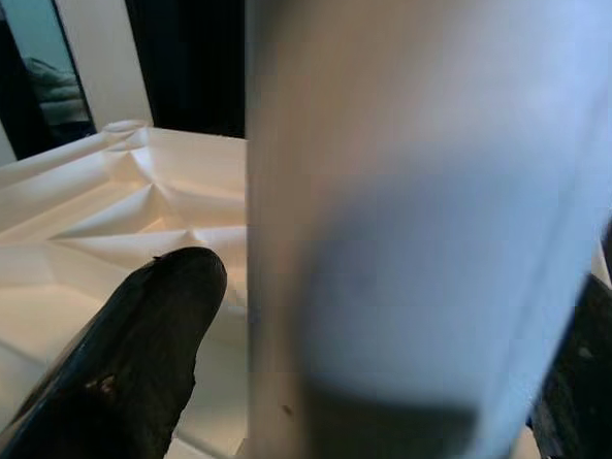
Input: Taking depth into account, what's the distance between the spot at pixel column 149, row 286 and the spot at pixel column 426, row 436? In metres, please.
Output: approx. 0.052 metres
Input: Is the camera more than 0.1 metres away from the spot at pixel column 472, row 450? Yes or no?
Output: no
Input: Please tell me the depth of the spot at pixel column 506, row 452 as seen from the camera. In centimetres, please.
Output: approx. 7.0 centimetres
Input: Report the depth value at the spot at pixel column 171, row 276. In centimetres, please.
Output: approx. 8.0 centimetres
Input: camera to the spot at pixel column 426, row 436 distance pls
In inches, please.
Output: approx. 2.5 inches
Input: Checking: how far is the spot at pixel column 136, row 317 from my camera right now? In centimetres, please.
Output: approx. 6.8 centimetres
